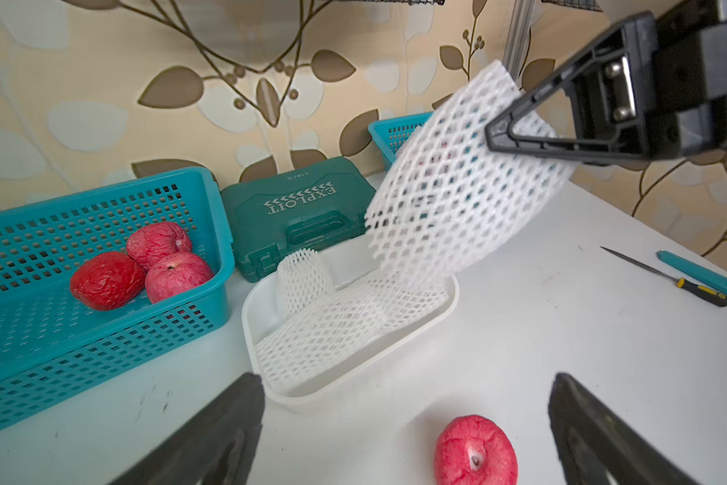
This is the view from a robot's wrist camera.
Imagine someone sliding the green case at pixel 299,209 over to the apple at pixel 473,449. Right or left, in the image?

right

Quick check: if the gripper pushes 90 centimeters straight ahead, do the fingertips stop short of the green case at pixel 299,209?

no

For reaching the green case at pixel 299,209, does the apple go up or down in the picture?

up

